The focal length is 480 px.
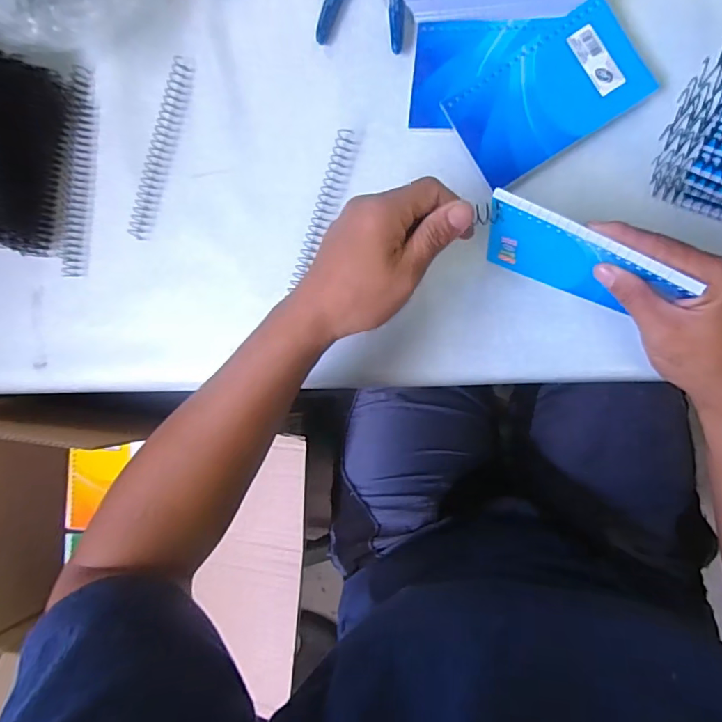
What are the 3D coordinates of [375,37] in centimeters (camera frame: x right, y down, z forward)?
(1.5, -25.4, 39.1)

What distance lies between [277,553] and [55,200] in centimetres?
39.7

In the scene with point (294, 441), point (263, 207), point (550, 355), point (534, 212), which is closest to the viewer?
point (534, 212)

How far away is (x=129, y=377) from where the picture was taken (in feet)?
1.50

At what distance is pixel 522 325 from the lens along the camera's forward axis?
1.137 ft

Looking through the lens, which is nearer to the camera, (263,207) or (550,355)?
(550,355)

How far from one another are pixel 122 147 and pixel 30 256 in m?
0.13

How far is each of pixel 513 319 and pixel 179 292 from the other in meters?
0.28

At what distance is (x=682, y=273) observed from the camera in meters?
0.24

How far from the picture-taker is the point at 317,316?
287 millimetres

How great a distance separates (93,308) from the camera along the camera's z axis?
1.537ft

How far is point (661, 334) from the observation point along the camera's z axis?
266mm

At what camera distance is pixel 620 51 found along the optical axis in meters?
0.32

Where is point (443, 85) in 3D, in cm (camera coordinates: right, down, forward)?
(6.5, -20.8, 36.8)

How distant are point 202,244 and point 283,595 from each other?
0.36 meters

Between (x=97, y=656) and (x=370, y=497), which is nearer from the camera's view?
(x=97, y=656)

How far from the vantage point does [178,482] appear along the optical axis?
0.30 m

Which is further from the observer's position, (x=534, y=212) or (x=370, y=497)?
(x=370, y=497)

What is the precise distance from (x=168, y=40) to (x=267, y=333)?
31.1cm

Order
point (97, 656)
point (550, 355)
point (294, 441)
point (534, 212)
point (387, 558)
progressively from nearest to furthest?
1. point (97, 656)
2. point (534, 212)
3. point (550, 355)
4. point (387, 558)
5. point (294, 441)

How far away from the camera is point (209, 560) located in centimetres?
54.7

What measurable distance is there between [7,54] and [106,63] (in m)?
0.08

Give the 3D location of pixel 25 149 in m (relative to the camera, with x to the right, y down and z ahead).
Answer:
(-0.284, -0.181, 0.469)
